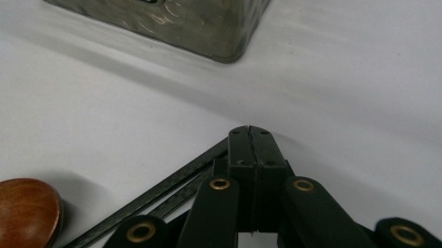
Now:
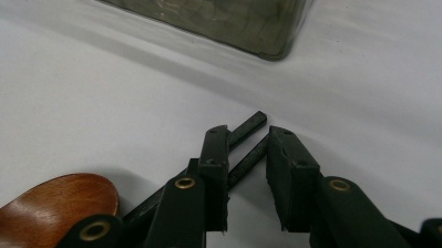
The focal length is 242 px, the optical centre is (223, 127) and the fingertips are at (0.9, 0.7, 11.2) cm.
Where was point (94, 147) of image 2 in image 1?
[47, 152]
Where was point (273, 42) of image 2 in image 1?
[225, 46]
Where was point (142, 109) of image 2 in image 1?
[98, 111]
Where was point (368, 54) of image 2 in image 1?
[318, 55]
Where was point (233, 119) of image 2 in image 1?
[187, 121]
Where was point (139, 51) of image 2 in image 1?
[98, 56]
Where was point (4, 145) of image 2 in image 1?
out of view
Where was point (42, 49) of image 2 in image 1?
[5, 55]
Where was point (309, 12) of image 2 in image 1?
[263, 16]
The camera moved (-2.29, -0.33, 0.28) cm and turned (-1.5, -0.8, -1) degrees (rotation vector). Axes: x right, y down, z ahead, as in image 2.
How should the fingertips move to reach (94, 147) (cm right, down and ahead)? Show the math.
In image 1: (47, 152)
Lens distortion: small
Corrected for the turn = (47, 152) rotated by (1.5, 0.8, 1) degrees = (52, 142)
Disparity in x = 52 - 94 = -42 px
Pixels from centre = 52 - 223 = -171 px
Depth = (focal length * move right - pixels from centre * move ahead) / disparity = (242 * (-2.29) - (-171) * 0.28) / (-42) = (-554.18 - (-47.88)) / (-42) = -506.3 / (-42) = 12.1 cm
Right of the camera = (x - centre x) * depth / focal length = (94 - 223) * 12.1 / 242 = -6.4 cm
Down from the camera = (y - centre y) * depth / focal length = (147 - 127) * 12.1 / 242 = 1.0 cm
Offset = (right, down, depth) - fingertips = (-6.4, 1.0, 12.1) - (0.9, 0.7, 11.2) = (-7.3, 0.3, 0.9) cm
If I closed now, would that point be between the fingertips? no
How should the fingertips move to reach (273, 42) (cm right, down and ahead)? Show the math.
In image 1: (225, 46)
Lens distortion: small
Corrected for the turn = (225, 46) rotated by (1.5, 0.8, 1) degrees = (230, 39)
Disparity in x = 230 - 273 = -43 px
Pixels from centre = 230 - 223 = 7 px
Depth = (focal length * move right - pixels from centre * move ahead) / disparity = (242 * (-2.29) - 7 * 0.28) / (-43) = (-554.18 - 1.96) / (-43) = -556.14 / (-43) = 12.9 cm
Right of the camera = (x - centre x) * depth / focal length = (273 - 223) * 12.9 / 242 = 2.7 cm
Down from the camera = (y - centre y) * depth / focal length = (42 - 127) * 12.9 / 242 = -4.5 cm
Offset = (right, down, depth) - fingertips = (2.7, -4.5, 12.9) - (0.9, 0.7, 11.2) = (1.8, -5.2, 1.7) cm
If I closed now, would that point be between the fingertips? no
